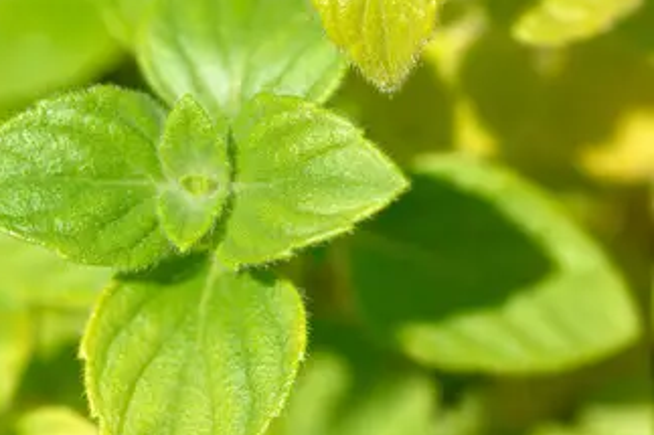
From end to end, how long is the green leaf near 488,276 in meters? 0.028 metres
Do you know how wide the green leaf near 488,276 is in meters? 0.020 metres
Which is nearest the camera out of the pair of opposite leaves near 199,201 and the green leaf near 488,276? The pair of opposite leaves
